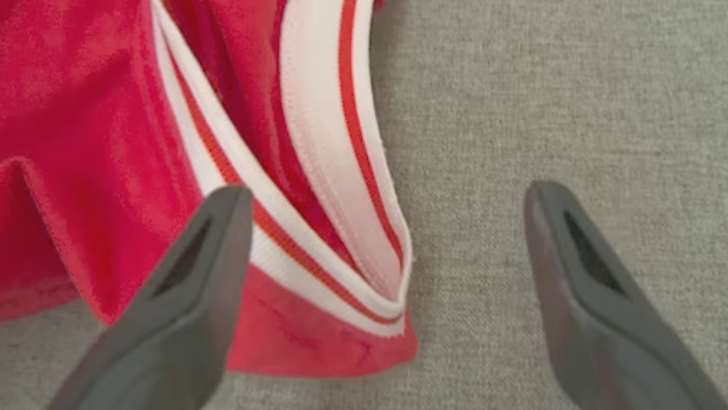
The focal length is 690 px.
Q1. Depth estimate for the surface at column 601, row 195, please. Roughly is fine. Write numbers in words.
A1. eighteen centimetres

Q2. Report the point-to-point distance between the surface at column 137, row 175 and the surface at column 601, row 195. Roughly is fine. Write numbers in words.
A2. twelve centimetres

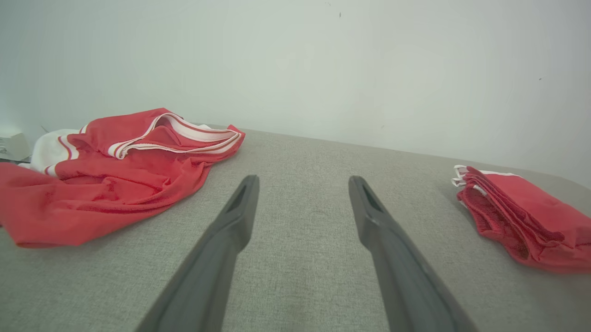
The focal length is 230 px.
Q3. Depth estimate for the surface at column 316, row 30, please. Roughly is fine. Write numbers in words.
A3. fifty-three centimetres

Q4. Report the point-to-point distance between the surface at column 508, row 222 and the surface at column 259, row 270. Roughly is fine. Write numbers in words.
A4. twenty-nine centimetres

